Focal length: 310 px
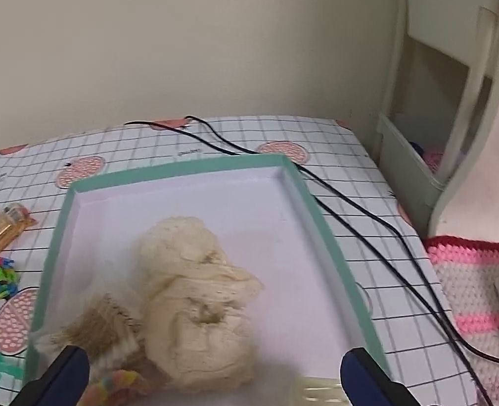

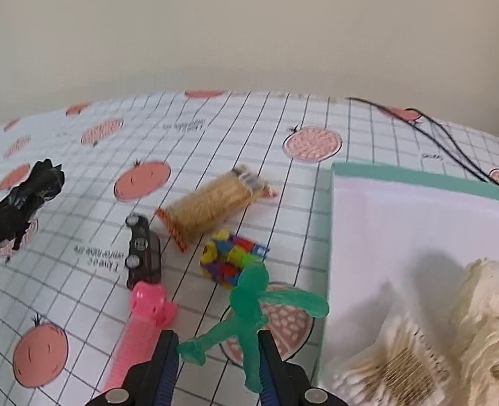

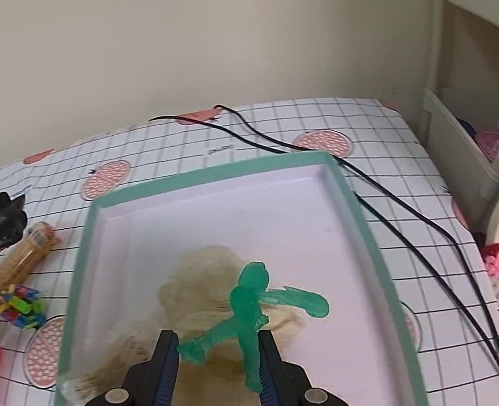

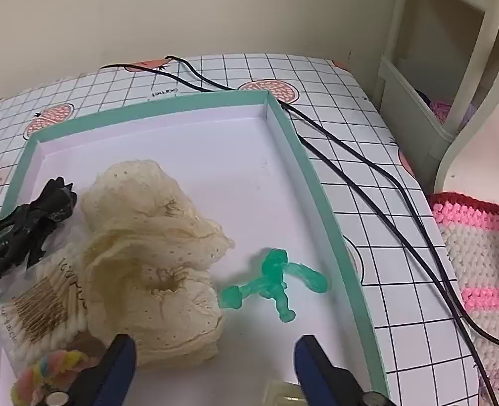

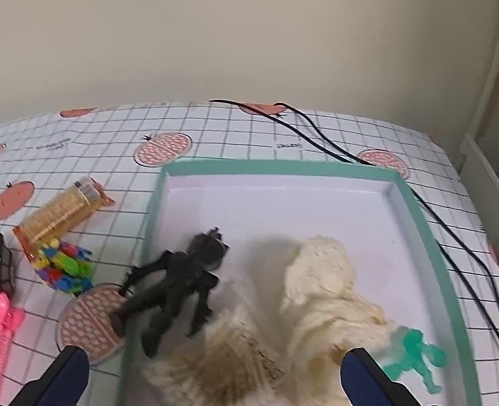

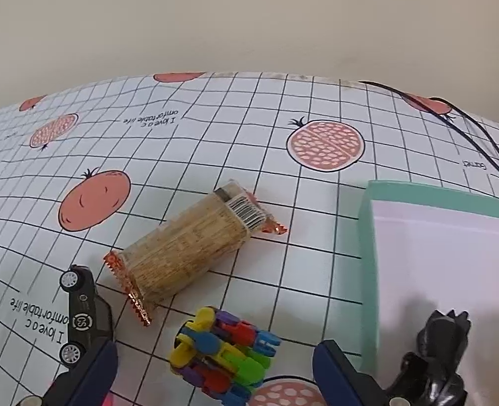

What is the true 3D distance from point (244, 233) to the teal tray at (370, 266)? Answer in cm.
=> It's about 7.0 centimetres.
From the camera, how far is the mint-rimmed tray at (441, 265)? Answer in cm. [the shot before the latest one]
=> Estimated at 20.5 centimetres.
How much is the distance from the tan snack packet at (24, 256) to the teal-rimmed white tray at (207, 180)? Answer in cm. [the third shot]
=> Around 20.2 centimetres.
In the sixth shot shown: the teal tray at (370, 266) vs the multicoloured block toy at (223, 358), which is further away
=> I think the teal tray.
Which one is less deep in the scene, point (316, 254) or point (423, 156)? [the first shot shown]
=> The nearer one is point (316, 254).
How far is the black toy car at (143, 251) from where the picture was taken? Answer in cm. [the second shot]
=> Around 22.3 centimetres.
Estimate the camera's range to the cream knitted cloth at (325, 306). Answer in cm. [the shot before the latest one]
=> It's roughly 14.5 centimetres from the lens.
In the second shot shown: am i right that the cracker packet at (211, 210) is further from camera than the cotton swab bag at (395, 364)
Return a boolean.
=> True
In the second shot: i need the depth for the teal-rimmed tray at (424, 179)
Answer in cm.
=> 25.2 centimetres.
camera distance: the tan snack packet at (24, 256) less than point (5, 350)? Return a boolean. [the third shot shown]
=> False
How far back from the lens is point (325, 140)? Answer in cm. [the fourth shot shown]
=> 27.8 centimetres from the camera.
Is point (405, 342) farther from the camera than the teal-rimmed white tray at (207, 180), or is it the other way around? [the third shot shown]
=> The teal-rimmed white tray at (207, 180) sits farther back.
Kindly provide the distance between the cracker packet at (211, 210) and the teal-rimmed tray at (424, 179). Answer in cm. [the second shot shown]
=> About 19.8 centimetres.
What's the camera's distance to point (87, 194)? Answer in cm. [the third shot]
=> 32.9 centimetres, roughly.
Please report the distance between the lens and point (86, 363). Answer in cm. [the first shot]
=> 8.4 centimetres from the camera.
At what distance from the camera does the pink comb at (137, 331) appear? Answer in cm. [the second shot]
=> Around 17.8 centimetres.
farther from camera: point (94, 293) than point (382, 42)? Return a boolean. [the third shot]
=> False
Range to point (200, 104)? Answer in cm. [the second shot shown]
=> 43.0 centimetres.
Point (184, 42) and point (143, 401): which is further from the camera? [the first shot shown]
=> Point (184, 42) is further.
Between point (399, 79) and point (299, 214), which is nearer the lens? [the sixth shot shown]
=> That would be point (299, 214).
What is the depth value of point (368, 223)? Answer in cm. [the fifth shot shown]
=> Somewhere near 26.6 centimetres.
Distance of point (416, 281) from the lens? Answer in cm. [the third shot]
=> Close to 20.5 centimetres.
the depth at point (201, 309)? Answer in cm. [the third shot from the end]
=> It's 14.5 centimetres away.
